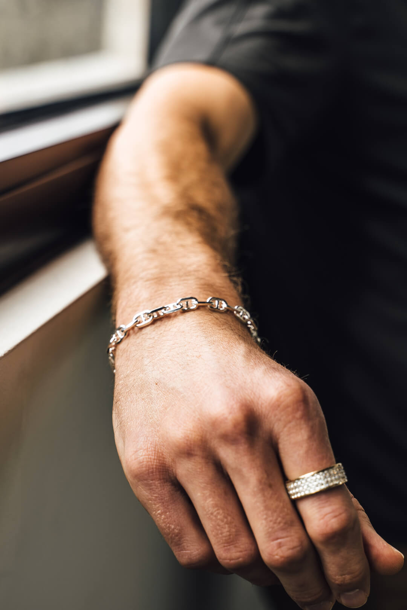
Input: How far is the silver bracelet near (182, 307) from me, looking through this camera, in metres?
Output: 0.254 m
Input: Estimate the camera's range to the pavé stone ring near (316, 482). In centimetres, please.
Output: 20.5 cm
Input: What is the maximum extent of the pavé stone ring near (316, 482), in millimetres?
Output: 22 mm
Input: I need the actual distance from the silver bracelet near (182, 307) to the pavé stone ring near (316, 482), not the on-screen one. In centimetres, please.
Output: 9.5 cm
